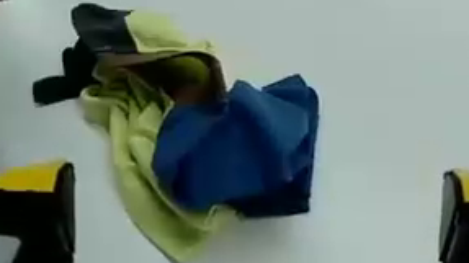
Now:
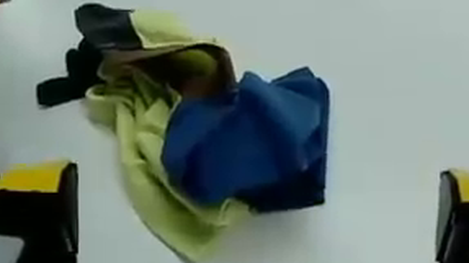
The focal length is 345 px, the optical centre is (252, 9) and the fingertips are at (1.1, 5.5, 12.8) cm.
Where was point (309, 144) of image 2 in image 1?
[296, 154]
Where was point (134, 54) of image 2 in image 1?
[129, 58]
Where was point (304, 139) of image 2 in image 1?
[292, 149]
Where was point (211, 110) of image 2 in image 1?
[202, 117]
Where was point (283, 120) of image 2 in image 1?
[271, 129]
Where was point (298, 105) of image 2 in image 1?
[286, 113]
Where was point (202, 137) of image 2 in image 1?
[193, 144]
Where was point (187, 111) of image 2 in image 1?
[178, 118]
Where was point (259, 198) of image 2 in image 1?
[246, 204]
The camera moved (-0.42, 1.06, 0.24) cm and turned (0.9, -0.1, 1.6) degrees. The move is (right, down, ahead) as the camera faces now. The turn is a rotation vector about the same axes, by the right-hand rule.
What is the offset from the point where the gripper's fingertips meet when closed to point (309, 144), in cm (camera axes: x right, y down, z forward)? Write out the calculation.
In image 1: (296, 154)
Lens distortion: too large to triangulate
Depth: about 19.0 cm
Right of the camera: about 3.4 cm
Down from the camera: about 7.9 cm
From the fingertips = (right, down, depth) - fingertips = (3.4, 7.9, 19.0) - (1.1, 5.5, 12.8) = (2.3, 2.4, 6.2) cm
Between the fingers? no
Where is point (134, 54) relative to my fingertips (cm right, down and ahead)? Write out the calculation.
In image 1: (129, 58)
Lens distortion: too large to triangulate
Depth: about 26.8 cm
Right of the camera: about -9.6 cm
Down from the camera: about 3.7 cm
From the fingertips = (right, down, depth) - fingertips = (-9.6, 3.7, 26.8) - (1.1, 5.5, 12.8) = (-10.7, -1.8, 14.0) cm
Between the fingers? no
